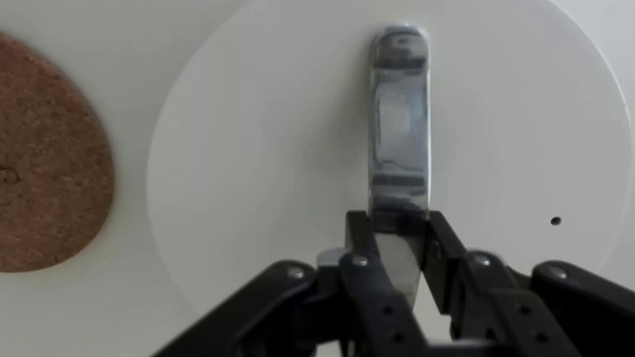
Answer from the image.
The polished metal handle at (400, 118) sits 6 inches from the camera.
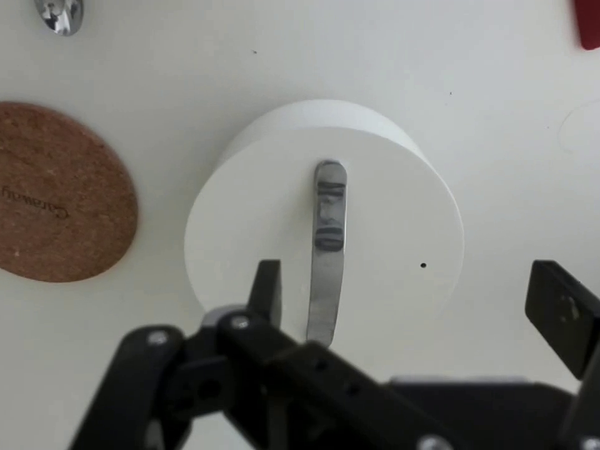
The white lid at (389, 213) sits 12 inches from the camera.
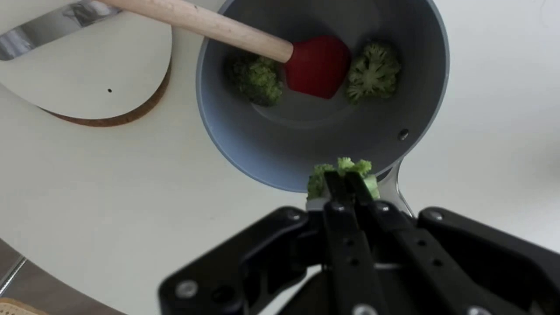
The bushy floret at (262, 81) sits 12 inches from the camera.
